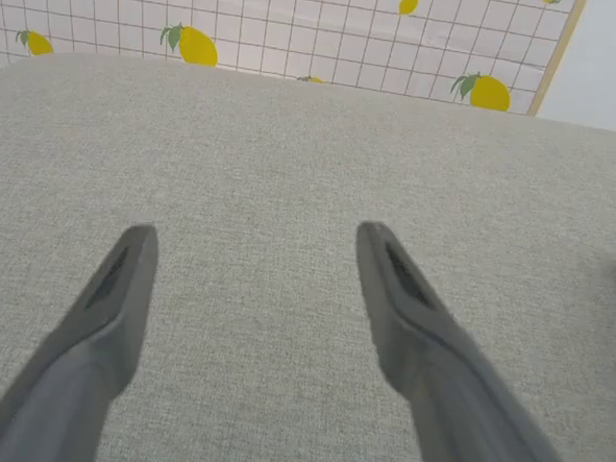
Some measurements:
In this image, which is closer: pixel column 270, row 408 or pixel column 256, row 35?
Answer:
pixel column 270, row 408
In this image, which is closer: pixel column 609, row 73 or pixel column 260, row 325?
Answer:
pixel column 260, row 325
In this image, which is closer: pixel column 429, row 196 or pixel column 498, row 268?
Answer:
pixel column 498, row 268
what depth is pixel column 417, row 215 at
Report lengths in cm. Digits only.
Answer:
33.4
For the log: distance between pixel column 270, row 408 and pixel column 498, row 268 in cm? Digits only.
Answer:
16.0
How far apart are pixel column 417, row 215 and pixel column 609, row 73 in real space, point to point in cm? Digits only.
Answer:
105.1
